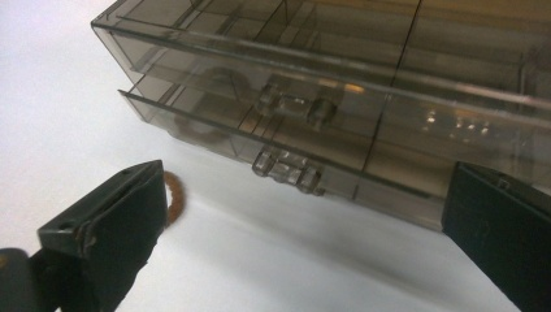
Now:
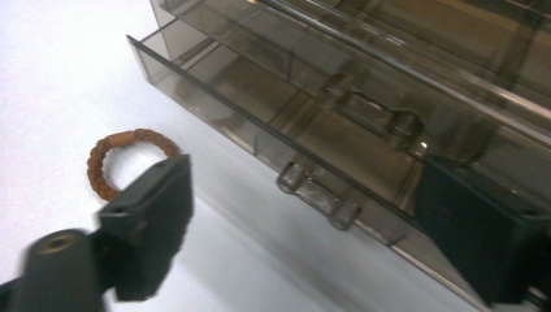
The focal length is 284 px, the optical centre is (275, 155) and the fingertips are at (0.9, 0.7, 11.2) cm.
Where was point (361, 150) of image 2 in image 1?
[325, 136]
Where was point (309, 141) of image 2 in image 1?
[280, 140]
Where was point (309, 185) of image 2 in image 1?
[278, 166]
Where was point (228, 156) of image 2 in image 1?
[219, 173]
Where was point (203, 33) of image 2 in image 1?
[169, 81]
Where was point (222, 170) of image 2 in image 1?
[217, 185]
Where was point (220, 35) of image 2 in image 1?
[182, 81]
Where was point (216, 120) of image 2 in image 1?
[199, 138]
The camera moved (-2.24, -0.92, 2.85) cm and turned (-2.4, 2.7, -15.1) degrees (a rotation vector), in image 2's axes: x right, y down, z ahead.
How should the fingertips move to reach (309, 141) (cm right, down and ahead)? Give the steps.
Same point in image 1: (280, 140)
Lens distortion: small
With the camera's turn undone = (280, 140) rotated by (2.4, -2.7, 15.1) degrees = (272, 128)
Shift in x = 272 − 309 = -37 px
Pixels from centre = 272 − 275 = -3 px
Depth = (focal length × move right − pixels from centre × move ahead) ÷ shift = (284 × (-2.24) − (-3) × 2.85) ÷ (-37) = (-636.16 − (-8.55)) ÷ (-37) = -627.61 ÷ (-37) = 17.0 cm
Right of the camera = (x − centre x) × depth ÷ focal length = (309 − 275) × 17.0 ÷ 284 = 2.0 cm
Down from the camera = (y − centre y) × depth ÷ focal length = (141 − 155) × 17.0 ÷ 284 = -0.8 cm
From the fingertips = (right, down, depth) − fingertips = (2.0, -0.8, 17.0) − (0.9, 0.7, 11.2) = (1.1, -1.5, 5.8) cm
If I closed now, would that point be between the fingertips? no
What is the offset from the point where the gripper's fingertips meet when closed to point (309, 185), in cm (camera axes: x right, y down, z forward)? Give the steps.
Same point in image 1: (278, 166)
Lens distortion: small
With the camera's turn undone = (278, 166) rotated by (2.4, -2.7, 15.1) degrees = (263, 153)
Shift in x = 263 − 309 = -46 px
Pixels from centre = 263 − 275 = -12 px
Depth = (focal length × move right − pixels from centre × move ahead) ÷ shift = (284 × (-2.24) − (-12) × 2.85) ÷ (-46) = (-636.16 − (-34.2)) ÷ (-46) = -601.96 ÷ (-46) = 13.1 cm
Right of the camera = (x − centre x) × depth ÷ focal length = (309 − 275) × 13.1 ÷ 284 = 1.6 cm
Down from the camera = (y − centre y) × depth ÷ focal length = (185 − 155) × 13.1 ÷ 284 = 1.4 cm
From the fingertips = (right, down, depth) − fingertips = (1.6, 1.4, 13.1) − (0.9, 0.7, 11.2) = (0.7, 0.7, 1.9) cm
If I closed now, would that point be between the fingertips? no
